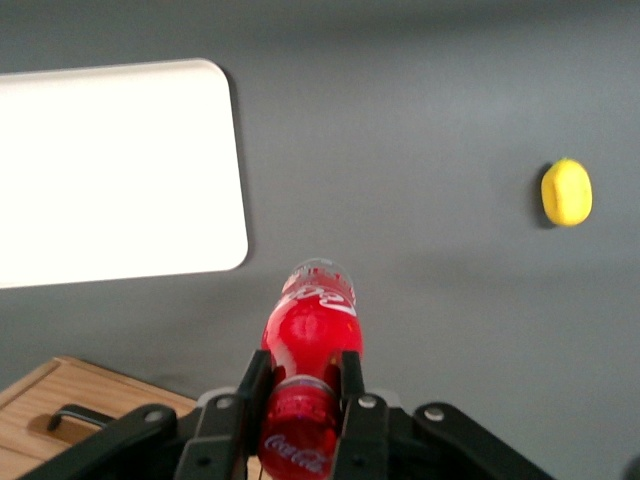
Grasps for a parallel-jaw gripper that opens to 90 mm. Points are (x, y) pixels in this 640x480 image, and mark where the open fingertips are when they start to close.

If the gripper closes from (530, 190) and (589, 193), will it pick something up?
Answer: Yes

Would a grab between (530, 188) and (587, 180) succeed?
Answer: Yes

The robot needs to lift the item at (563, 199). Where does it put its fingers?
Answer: [[546, 224], [574, 159]]

